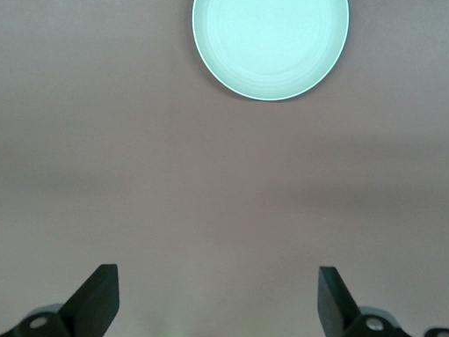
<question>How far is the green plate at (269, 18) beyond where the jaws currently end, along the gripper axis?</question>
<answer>369mm.</answer>
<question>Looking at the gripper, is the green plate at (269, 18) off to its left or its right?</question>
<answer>Right.</answer>
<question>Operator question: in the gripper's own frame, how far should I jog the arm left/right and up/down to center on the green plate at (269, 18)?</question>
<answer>52mm to the right / 215mm up.</answer>
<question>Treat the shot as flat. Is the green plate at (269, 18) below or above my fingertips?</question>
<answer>Above.</answer>
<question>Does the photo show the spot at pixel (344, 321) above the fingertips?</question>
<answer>No.</answer>
